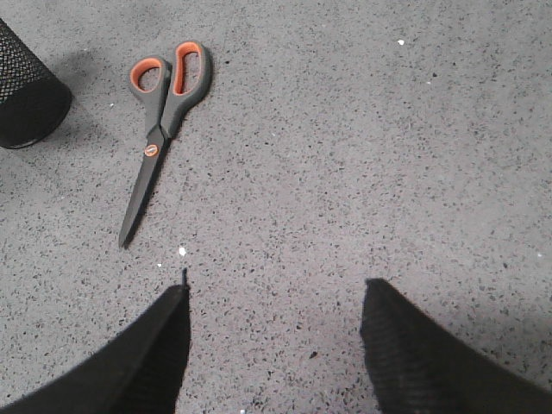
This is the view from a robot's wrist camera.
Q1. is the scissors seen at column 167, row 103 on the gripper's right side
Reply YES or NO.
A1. NO

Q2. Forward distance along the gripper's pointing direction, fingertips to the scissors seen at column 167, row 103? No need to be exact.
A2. 0.26 m

